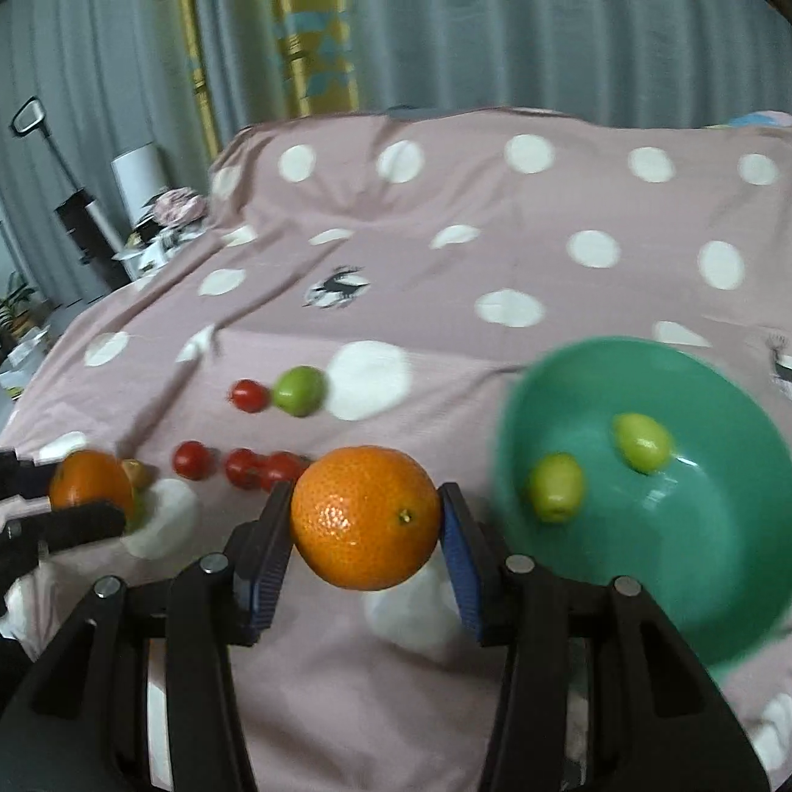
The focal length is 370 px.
The depth of the orange at x=366, y=510 is 95 millimetres.
The depth of the green bowl is 176 millimetres.
The estimated width of the orange at x=366, y=510 is 42 millimetres.
The distance of the green bowl at x=660, y=532 from the orange at x=366, y=510 is about 213 millimetres.
